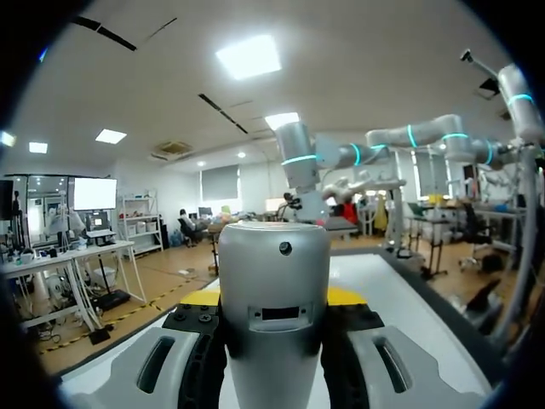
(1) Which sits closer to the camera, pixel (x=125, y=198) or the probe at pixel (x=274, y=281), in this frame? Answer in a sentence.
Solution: Between the probe at pixel (x=274, y=281) and pixel (x=125, y=198), the nearer to the camera turns out to be the probe at pixel (x=274, y=281).
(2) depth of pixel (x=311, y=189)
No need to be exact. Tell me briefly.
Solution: The camera is separated from pixel (x=311, y=189) by 0.5 meters.
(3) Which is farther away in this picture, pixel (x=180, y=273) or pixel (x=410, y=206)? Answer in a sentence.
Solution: Checking pixel (x=180, y=273) against pixel (x=410, y=206), the farther from the camera turns out to be pixel (x=180, y=273).
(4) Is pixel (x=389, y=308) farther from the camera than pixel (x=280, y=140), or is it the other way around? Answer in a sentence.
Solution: Between pixel (x=280, y=140) and pixel (x=389, y=308), the one that lies farther from the camera is pixel (x=280, y=140).
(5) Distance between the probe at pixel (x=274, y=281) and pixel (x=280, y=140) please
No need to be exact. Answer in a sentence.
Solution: distance from the probe at pixel (x=274, y=281) to pixel (x=280, y=140) is roughly 0.5 meters
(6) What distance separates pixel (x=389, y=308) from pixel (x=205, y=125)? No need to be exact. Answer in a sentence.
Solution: A straight line from pixel (x=389, y=308) to pixel (x=205, y=125) would be 3.6 meters long.
